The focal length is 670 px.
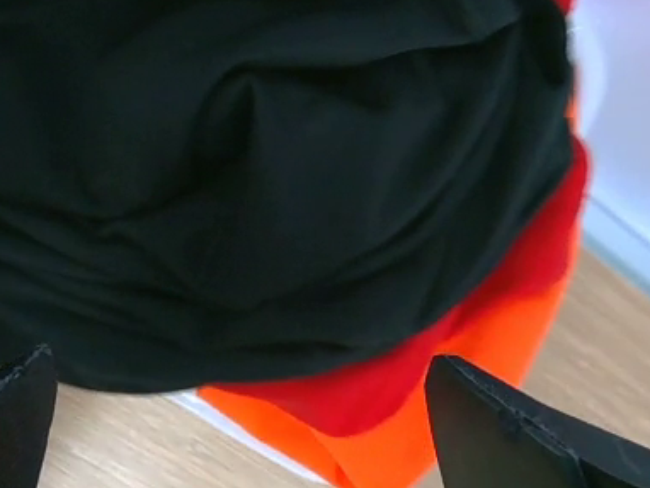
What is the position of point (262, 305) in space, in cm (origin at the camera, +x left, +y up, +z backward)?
(1.8, -1.8, -19.2)

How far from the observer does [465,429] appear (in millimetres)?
126

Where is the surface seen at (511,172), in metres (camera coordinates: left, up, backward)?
(-0.061, 0.023, -0.230)

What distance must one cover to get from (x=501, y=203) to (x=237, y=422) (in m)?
0.141

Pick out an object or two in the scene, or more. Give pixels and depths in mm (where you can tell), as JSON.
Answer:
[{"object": "bright orange t-shirt", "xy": [405, 442], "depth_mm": 281}, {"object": "red t-shirt", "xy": [490, 289]}]

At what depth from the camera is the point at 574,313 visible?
1.543 ft

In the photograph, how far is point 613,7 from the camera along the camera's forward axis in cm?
32.7

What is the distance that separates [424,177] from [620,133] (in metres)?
0.244

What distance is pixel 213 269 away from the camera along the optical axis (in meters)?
0.185

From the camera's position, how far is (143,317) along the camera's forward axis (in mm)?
190

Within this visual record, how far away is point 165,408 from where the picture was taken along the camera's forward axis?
0.380 meters

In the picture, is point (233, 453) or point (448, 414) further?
point (233, 453)

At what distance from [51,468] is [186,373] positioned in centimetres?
21.6

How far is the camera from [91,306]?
0.189 meters

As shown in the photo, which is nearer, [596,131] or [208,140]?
[208,140]

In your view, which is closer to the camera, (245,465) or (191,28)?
(191,28)

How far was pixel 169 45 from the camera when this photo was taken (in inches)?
7.02

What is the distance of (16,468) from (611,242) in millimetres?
449
